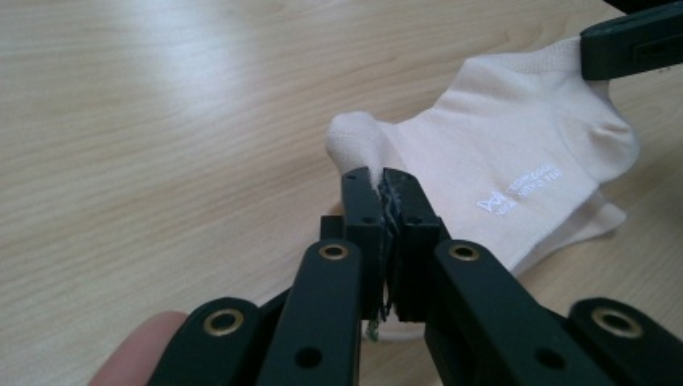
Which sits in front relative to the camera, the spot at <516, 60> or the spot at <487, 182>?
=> the spot at <487, 182>
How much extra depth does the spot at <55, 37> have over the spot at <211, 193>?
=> 0.047 meters
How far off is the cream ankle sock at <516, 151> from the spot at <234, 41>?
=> 0.199 meters
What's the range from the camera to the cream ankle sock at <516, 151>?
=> 0.161 meters
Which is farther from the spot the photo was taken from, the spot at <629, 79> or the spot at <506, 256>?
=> the spot at <629, 79>
